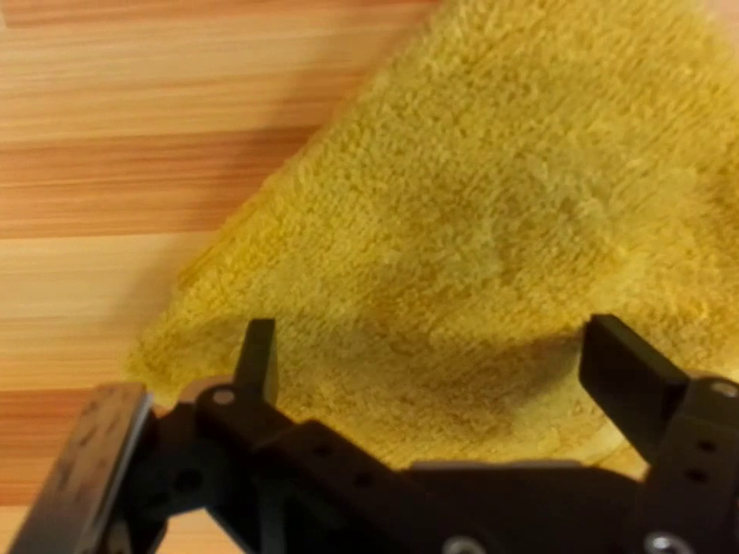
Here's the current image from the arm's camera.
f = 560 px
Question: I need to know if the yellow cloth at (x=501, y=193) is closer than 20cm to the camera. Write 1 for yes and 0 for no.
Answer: 1

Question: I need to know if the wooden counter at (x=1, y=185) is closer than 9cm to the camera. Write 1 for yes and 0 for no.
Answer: 0

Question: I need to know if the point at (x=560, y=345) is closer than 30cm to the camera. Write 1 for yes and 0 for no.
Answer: 1

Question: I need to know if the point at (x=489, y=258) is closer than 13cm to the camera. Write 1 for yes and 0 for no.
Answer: 0

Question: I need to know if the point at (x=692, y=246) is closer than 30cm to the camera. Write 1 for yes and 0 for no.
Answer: 1

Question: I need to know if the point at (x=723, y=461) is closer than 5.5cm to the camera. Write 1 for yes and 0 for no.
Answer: 0

